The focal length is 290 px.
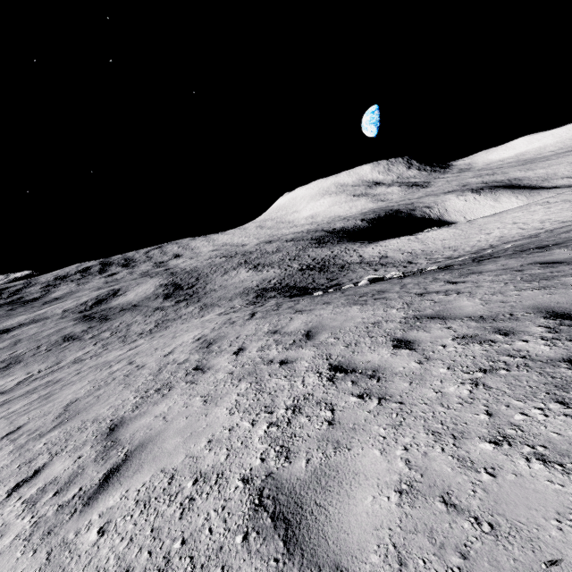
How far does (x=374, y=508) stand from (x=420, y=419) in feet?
3.15

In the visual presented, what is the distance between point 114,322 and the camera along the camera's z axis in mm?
41719

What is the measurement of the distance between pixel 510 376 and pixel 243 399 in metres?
3.21

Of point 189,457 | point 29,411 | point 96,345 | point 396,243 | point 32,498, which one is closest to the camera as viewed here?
point 189,457

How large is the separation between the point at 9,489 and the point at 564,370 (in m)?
6.93

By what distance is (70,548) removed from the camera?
2457mm

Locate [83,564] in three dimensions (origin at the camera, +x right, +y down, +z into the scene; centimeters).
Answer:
(-158, 217, 223)

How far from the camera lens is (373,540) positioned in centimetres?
164

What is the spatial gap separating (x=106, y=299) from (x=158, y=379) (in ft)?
243

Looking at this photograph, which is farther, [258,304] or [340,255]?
[340,255]

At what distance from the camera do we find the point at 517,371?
2.77 m

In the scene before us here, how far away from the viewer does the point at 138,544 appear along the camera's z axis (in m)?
2.22

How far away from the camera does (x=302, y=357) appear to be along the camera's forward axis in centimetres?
508

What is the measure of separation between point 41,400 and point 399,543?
42.4ft

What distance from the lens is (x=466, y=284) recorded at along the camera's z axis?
6750 millimetres

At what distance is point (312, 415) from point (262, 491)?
0.99 meters

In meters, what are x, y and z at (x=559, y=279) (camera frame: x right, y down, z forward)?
(4.79, -0.12, 5.02)

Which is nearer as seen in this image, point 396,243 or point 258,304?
point 258,304

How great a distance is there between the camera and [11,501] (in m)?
3.68

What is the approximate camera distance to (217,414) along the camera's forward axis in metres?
4.00

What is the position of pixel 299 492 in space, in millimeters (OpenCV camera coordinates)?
(105, 1556, 2160)

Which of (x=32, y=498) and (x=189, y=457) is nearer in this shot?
(x=189, y=457)

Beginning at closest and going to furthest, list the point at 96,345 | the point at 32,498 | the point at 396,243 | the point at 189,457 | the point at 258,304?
the point at 189,457, the point at 32,498, the point at 258,304, the point at 96,345, the point at 396,243
